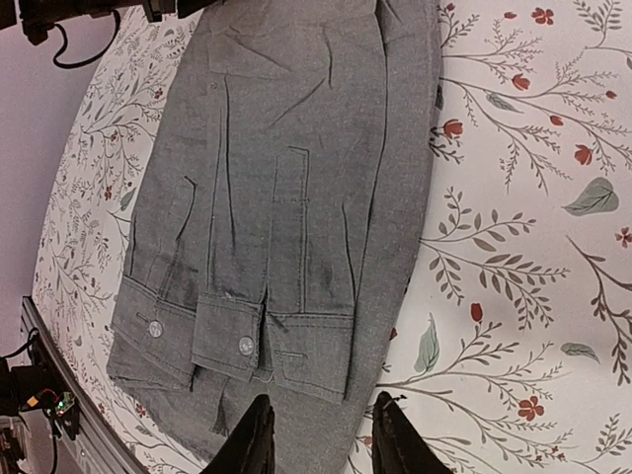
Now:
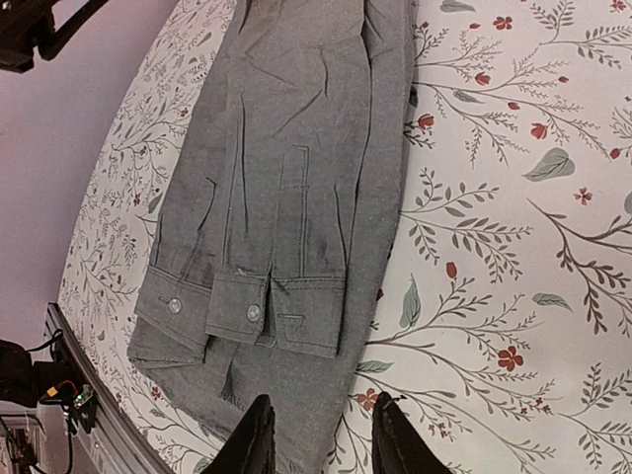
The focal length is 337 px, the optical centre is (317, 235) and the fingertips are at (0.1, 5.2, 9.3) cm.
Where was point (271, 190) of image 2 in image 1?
[262, 199]
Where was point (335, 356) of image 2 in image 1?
[341, 402]
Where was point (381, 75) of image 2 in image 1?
[400, 66]
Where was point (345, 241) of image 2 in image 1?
[354, 272]
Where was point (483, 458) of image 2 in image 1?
out of view
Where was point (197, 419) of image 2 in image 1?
[188, 448]
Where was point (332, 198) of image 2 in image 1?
[339, 220]
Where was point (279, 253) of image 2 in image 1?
[275, 282]
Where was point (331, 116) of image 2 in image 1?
[337, 113]
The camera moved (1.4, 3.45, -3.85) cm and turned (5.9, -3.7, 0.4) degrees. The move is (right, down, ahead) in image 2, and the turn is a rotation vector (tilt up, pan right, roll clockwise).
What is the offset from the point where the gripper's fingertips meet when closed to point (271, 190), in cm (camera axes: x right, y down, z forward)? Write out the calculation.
Match in image 1: (262, 199)
Lens distortion: small
Corrected for the turn = (262, 199) rotated by (-5.9, 3.7, -0.4) degrees = (284, 234)
Shift in y = 234 - 190 = 44 px
Pixels from centre = 234 - 235 = -1 px
Depth = (focal length * move down - pixels from centre * move ahead) / shift = (337 * 3.45 - (-1) * (-3.85)) / 44 = (1162.65 - 3.85) / 44 = 1158.8 / 44 = 26.3 cm
Right of the camera = (x - centre x) * depth / focal length = (271 - 317) * 26.3 / 337 = -3.6 cm
Down from the camera = (y - centre y) * depth / focal length = (190 - 235) * 26.3 / 337 = -3.5 cm
Offset = (right, down, depth) - fingertips = (-3.6, -3.5, 26.3) - (0.1, 5.2, 9.3) = (-3.7, -8.7, 17.0) cm
Would the fingertips close on that exact spot? no
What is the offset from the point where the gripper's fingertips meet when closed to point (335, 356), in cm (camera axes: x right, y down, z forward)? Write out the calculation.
Match in image 1: (341, 402)
Lens distortion: too large to triangulate
Estimated depth ≈ 19.7 cm
Right of the camera ≈ 1.1 cm
Down from the camera ≈ 7.4 cm
Offset = (right, down, depth) - fingertips = (1.1, 7.4, 19.7) - (0.1, 5.2, 9.3) = (1.0, 2.2, 10.4) cm
Would the fingertips close on that exact spot? no
